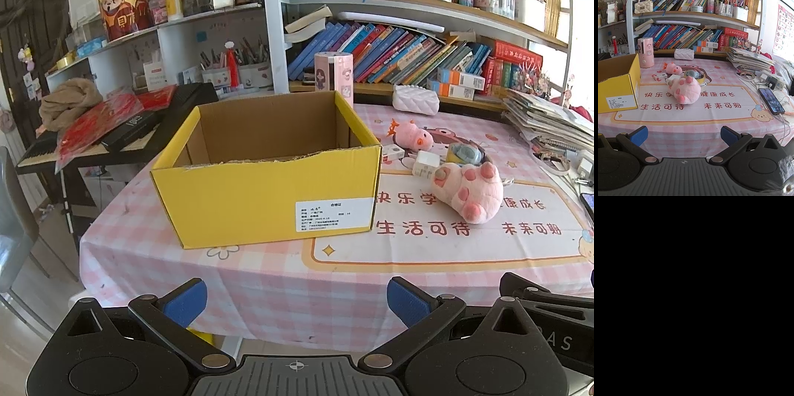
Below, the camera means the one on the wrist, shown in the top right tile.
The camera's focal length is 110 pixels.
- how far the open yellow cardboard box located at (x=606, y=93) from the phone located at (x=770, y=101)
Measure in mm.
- About 584 mm.
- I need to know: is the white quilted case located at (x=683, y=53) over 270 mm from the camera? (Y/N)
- Y.
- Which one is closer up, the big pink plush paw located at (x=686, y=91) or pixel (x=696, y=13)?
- The big pink plush paw located at (x=686, y=91).
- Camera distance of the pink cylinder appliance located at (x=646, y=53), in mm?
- About 499 mm.
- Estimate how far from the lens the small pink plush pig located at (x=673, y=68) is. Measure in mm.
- About 475 mm.
